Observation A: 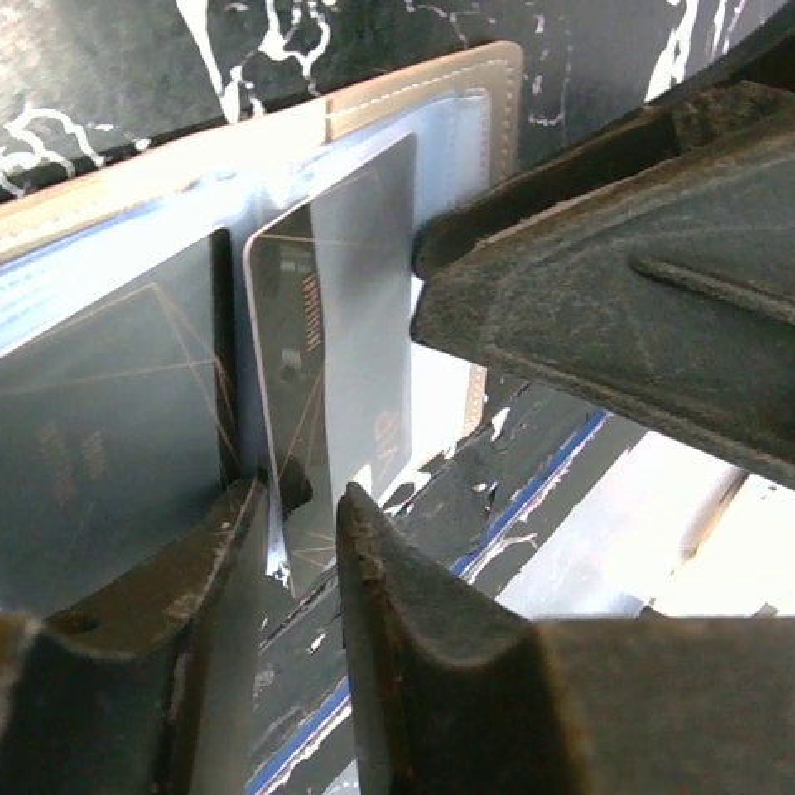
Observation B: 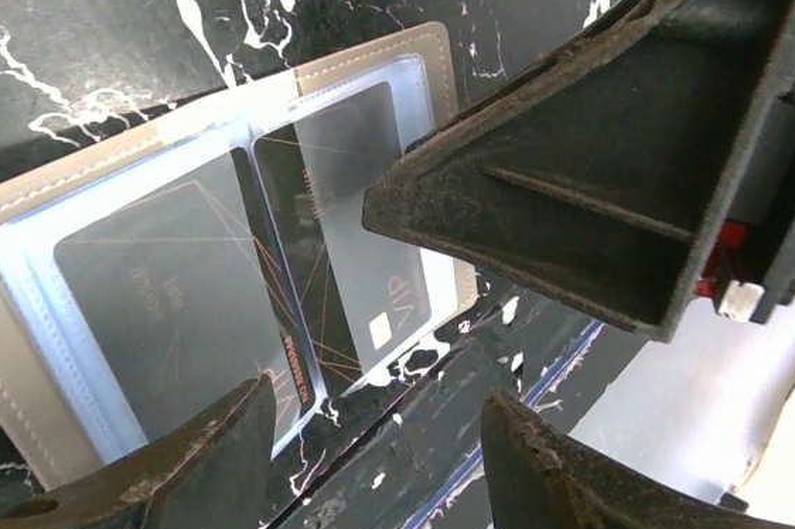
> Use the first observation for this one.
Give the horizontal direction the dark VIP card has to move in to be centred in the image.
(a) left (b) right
b
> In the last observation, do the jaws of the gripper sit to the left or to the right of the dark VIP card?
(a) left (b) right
b
